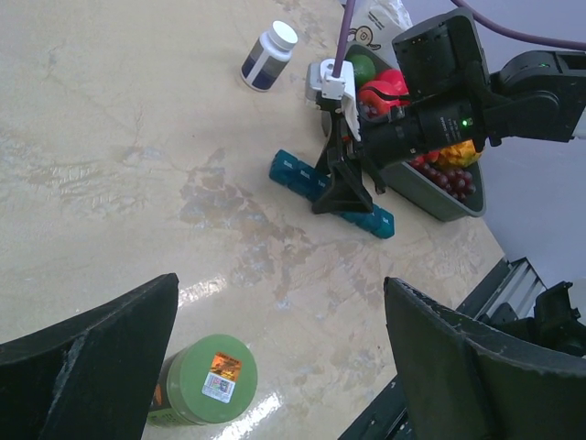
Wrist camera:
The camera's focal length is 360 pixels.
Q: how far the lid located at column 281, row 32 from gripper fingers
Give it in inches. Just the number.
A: 16.3
